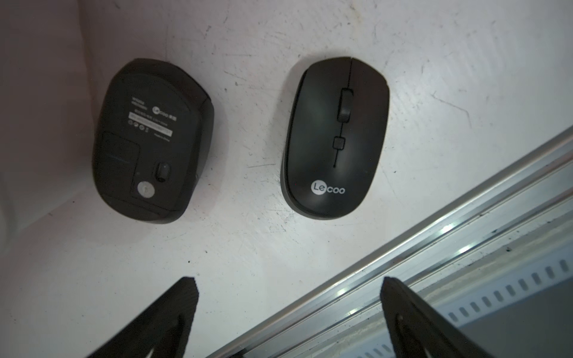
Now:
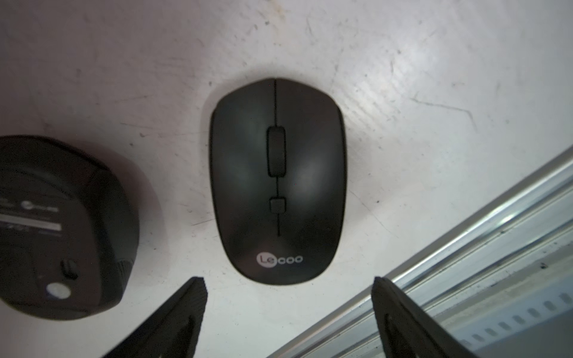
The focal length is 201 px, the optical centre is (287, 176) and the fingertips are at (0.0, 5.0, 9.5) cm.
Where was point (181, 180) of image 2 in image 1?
[252, 125]
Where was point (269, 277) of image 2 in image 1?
[315, 205]
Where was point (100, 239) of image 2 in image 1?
[194, 150]
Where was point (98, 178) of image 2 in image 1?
[206, 104]
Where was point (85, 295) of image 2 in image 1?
[164, 198]
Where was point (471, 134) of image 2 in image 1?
[467, 129]
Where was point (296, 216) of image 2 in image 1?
[348, 156]
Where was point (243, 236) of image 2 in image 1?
[306, 165]
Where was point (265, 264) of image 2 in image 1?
[316, 191]
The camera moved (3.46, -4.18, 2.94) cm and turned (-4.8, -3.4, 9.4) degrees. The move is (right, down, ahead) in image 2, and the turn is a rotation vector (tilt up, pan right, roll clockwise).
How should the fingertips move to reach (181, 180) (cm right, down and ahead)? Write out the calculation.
Same point in image 1: (252, 125)
Lens distortion: small
Without the rotation = (252, 125) rotated by (4.8, 3.4, -9.4) degrees = (254, 113)
Parallax in x = 254 - 181 = 73 px
Pixels from centre = 254 - 287 = -33 px
Depth = (focal length * move right - pixels from centre * move ahead) / parallax = (201 * 3.46 - (-33) * 2.94) / 73 = (695.46 - (-97.02)) / 73 = 792.48 / 73 = 10.9 cm
Right of the camera = (x - centre x) * depth / focal length = (181 - 287) * 10.9 / 201 = -5.7 cm
Down from the camera = (y - centre y) * depth / focal length = (180 - 176) * 10.9 / 201 = 0.2 cm
From the fingertips = (right, down, depth) - fingertips = (-5.7, 0.2, 10.9) - (0.0, 5.0, 9.5) = (-5.7, -4.8, 1.4) cm
Between the fingers? no
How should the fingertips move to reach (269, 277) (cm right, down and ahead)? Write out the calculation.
Same point in image 1: (315, 205)
Lens distortion: small
Without the rotation = (315, 205) rotated by (4.8, 3.4, -9.4) degrees = (330, 182)
Parallax in y = 182 - 277 = -95 px
Pixels from centre = 182 - 176 = 6 px
Depth = (focal length * move down - pixels from centre * move ahead) / parallax = (201 * (-4.18) - 6 * 2.94) / (-95) = (-840.18 - 17.64) / (-95) = -857.82 / (-95) = 9.0 cm
Right of the camera ~ -0.8 cm
Down from the camera ~ 4.3 cm
From the fingertips = (right, down, depth) - fingertips = (-0.8, 4.3, 9.0) - (0.0, 5.0, 9.5) = (-0.8, -0.7, -0.5) cm
Between the fingers? yes
